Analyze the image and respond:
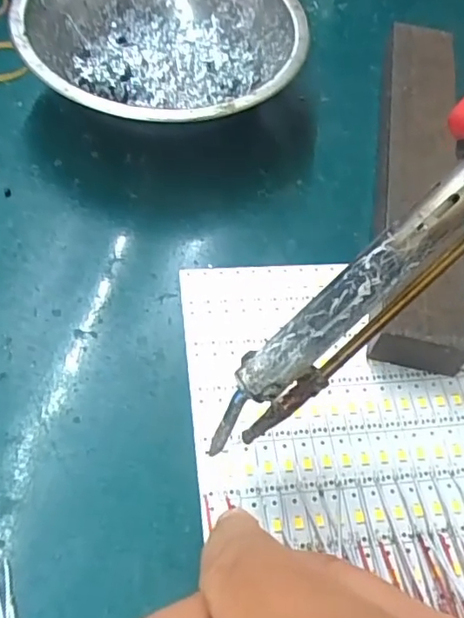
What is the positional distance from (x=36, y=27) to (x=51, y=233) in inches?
3.86

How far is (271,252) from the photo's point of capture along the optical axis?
9.03 inches

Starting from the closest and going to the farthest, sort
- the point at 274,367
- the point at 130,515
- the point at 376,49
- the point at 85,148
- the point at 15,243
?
the point at 274,367 < the point at 130,515 < the point at 15,243 < the point at 85,148 < the point at 376,49

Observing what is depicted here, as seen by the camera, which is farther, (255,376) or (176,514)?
(176,514)

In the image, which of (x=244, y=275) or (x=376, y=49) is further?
(x=376, y=49)

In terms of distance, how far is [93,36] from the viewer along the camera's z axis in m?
0.28

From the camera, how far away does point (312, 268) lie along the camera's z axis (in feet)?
0.75

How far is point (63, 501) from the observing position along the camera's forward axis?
0.571 feet

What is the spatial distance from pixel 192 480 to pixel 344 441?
0.172 feet

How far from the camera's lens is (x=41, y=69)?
0.22 m

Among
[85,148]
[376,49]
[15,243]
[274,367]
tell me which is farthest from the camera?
[376,49]

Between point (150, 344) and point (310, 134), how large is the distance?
0.437ft

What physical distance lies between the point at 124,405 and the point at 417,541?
102 millimetres

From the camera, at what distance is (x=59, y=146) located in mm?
248

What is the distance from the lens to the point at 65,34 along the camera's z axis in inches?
10.28

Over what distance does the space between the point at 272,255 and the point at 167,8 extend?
15.6 cm

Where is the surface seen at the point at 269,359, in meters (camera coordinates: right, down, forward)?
(0.010, 0.014, 0.154)

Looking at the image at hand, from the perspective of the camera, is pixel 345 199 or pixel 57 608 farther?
pixel 345 199

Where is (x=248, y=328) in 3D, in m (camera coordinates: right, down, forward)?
(0.006, 0.007, 0.210)

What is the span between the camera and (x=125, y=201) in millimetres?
236

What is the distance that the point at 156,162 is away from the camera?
0.815 ft

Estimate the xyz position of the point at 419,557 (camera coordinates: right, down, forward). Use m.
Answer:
(0.057, 0.076, 0.176)

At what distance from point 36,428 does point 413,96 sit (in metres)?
0.22
